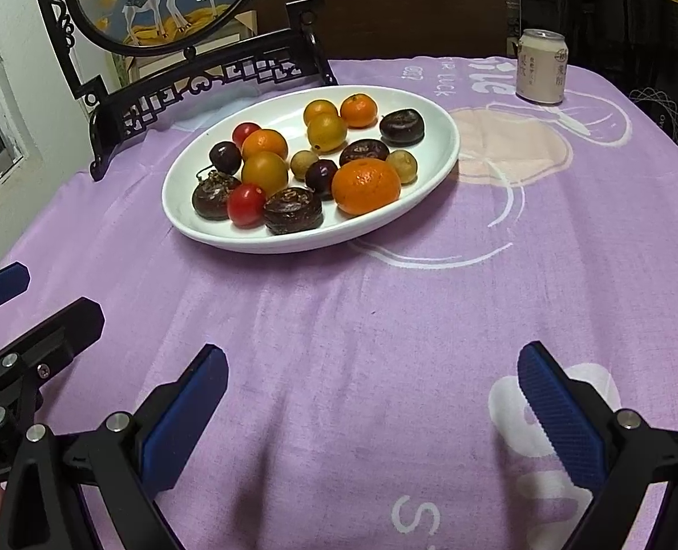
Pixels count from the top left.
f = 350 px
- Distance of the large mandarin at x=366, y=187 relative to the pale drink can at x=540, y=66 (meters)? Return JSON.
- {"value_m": 0.298}
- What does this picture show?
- A white dish of mixed small fruits sits on a purple cloth near a drink can, with black and blue gripper fingers in the foreground.
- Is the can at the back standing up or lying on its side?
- Standing upright
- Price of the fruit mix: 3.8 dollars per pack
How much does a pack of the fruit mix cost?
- 3.8 dollars
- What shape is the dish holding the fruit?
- Oval
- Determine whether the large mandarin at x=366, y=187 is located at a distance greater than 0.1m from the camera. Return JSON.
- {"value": true}
